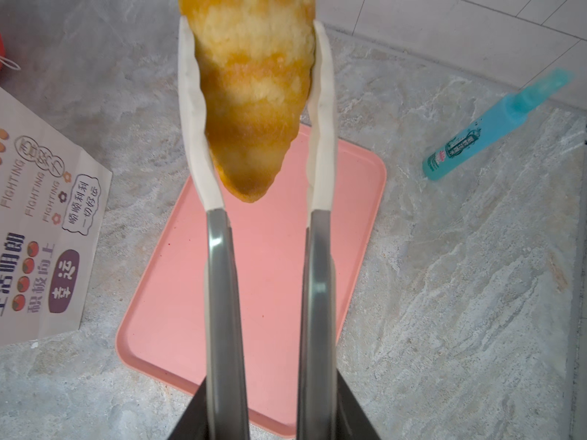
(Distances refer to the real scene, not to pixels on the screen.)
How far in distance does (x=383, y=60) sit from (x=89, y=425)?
65.8 centimetres

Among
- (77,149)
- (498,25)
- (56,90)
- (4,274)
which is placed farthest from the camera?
(498,25)

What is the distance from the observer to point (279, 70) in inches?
3.86

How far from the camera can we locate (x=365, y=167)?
394 millimetres

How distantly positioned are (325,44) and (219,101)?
48mm

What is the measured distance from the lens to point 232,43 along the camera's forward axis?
3.61 inches

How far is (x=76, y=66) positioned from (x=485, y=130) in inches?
23.01

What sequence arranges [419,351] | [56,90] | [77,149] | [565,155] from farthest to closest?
[565,155], [56,90], [419,351], [77,149]

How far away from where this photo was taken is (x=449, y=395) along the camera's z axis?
333mm

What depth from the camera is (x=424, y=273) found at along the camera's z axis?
0.37 metres

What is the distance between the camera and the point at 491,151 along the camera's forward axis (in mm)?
431

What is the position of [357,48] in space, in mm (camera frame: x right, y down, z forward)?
(105, -269, 450)

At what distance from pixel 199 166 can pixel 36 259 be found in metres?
0.29

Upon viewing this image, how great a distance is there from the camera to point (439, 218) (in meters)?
0.39

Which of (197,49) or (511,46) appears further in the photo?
(511,46)

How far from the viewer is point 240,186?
0.12 m

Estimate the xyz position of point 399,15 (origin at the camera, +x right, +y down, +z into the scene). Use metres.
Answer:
(0.167, -0.305, 0.438)

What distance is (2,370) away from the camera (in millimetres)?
273

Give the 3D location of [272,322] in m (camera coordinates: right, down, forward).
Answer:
(-0.029, 0.129, 0.323)

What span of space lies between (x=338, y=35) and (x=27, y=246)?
0.52 meters

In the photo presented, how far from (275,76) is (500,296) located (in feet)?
1.43

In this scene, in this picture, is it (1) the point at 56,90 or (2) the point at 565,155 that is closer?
(1) the point at 56,90

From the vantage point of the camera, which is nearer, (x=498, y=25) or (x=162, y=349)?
(x=162, y=349)
